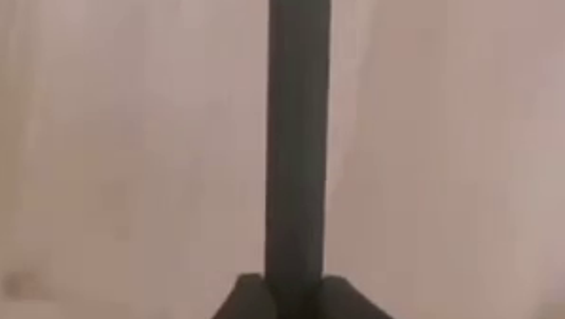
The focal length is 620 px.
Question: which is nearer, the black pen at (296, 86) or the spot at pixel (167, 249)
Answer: Going with the black pen at (296, 86).

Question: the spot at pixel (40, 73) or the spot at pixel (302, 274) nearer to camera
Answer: The spot at pixel (302, 274), by the look of it.

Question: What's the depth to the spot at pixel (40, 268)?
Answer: 16.4 cm or so.

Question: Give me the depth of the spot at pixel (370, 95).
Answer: Roughly 19.9 cm from the viewpoint.

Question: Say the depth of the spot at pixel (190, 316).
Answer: Maybe 18.4 cm.

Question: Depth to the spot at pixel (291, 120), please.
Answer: About 9.9 cm from the camera.

